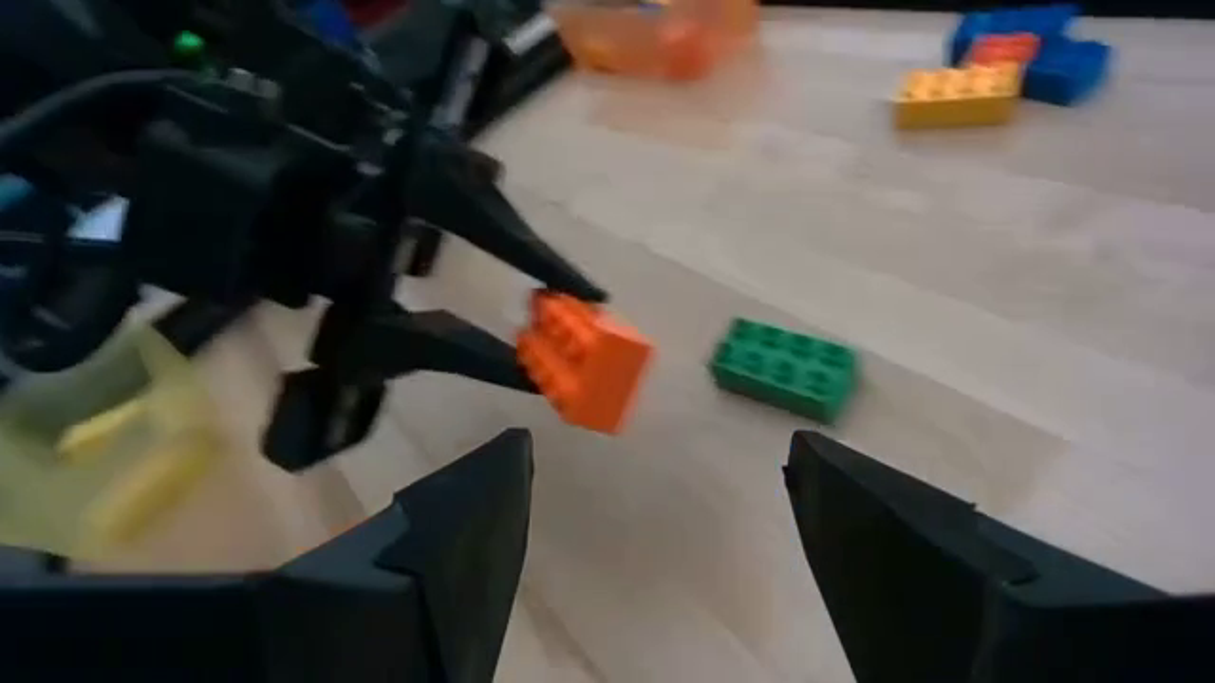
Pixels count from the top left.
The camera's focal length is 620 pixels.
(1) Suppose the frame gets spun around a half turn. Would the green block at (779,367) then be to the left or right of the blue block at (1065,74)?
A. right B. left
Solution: A
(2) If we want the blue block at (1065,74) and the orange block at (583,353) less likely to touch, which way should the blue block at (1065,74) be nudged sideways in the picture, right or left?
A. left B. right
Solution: B
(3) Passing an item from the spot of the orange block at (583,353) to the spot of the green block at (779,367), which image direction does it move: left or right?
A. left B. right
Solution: B
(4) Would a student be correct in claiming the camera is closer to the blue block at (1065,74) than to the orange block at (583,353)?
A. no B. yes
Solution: A
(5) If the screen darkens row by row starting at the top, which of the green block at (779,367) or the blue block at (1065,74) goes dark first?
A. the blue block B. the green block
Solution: A
